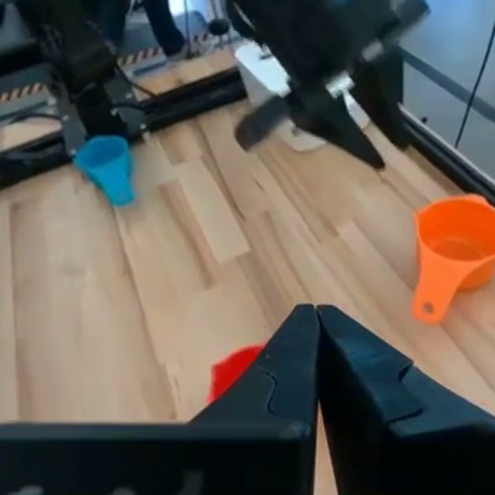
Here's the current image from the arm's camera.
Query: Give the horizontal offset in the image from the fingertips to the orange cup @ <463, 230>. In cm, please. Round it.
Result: right 18cm
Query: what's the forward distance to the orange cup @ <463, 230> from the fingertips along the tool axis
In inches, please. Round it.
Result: 14in
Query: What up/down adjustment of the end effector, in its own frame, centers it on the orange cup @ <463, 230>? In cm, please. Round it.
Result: down 11cm
